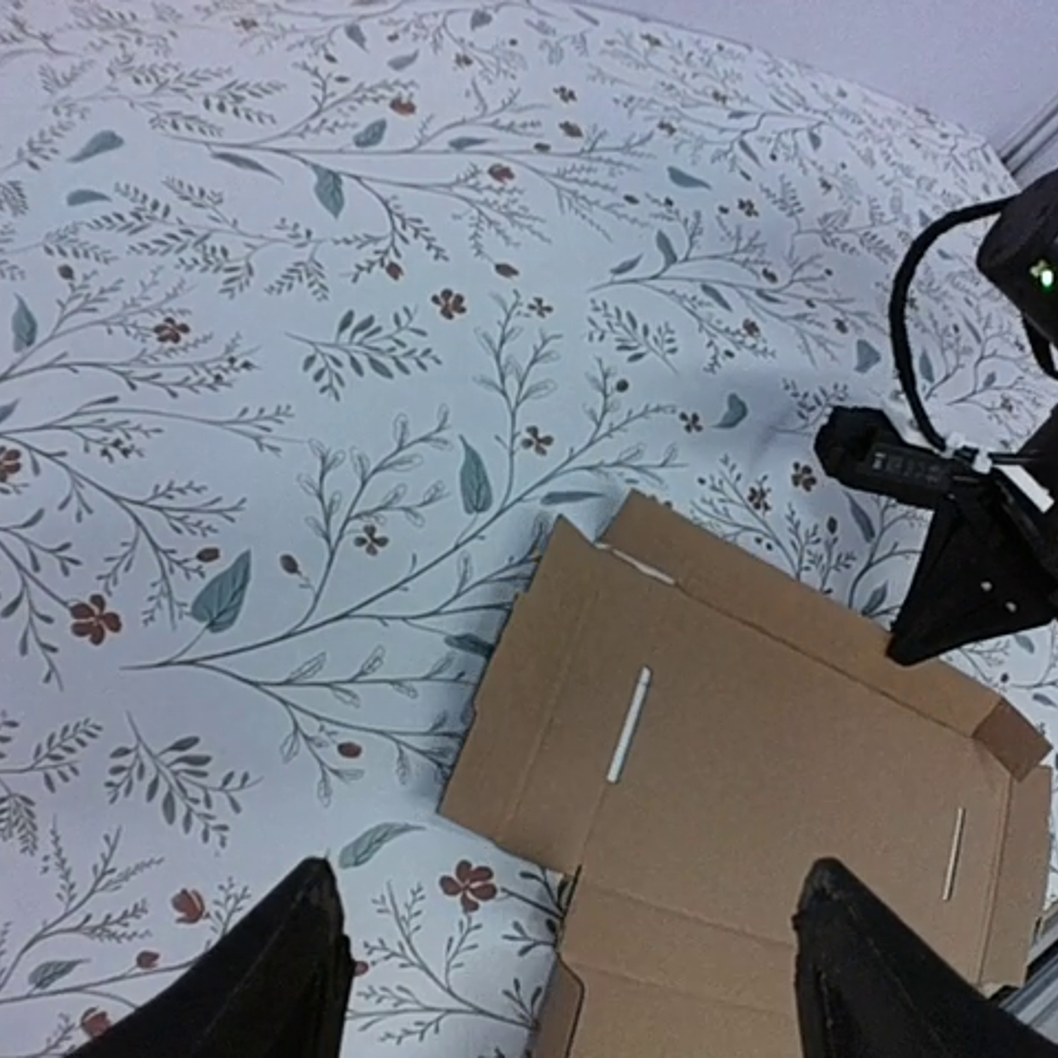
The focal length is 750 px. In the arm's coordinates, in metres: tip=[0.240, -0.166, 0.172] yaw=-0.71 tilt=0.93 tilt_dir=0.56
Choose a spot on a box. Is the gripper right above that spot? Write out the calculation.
Box: pixel (783, 748)
Where the gripper would land: (386, 862)
Offset right in the picture ≈ 0.165 m
Offset up in the picture ≈ 0.049 m
Picture right, in the arm's axes = (cos(yaw), sin(yaw)) = (cos(-0.71), sin(-0.71)) = (0.758, -0.652)
Picture up, in the arm's axes = (-sin(yaw), cos(yaw)) = (0.652, 0.758)
Move = offset right × picture right + offset up × picture up = 0.165 × (0.758, -0.652) + 0.049 × (0.652, 0.758) = (0.157, -0.070) m
New position = tip + move = (0.240, -0.166) + (0.157, -0.070) = (0.397, -0.236) m
Distance to move = √(0.157² + (-0.070)²) = 0.172 m
Lined up (within 0.02 m)? 0.172 ≥ 0.02, so no
